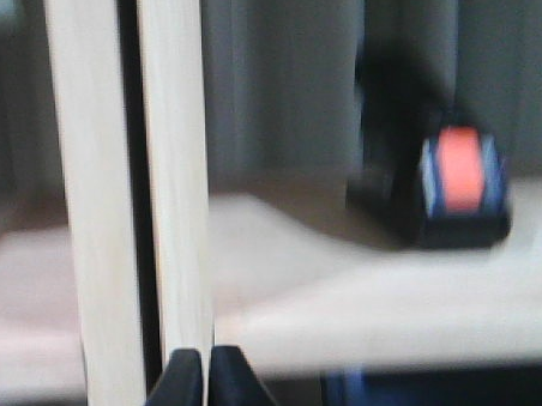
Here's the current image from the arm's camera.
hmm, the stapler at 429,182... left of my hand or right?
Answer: It's right for the stapler at 429,182.
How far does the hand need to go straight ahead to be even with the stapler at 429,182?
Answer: Roughly 0.157 m.
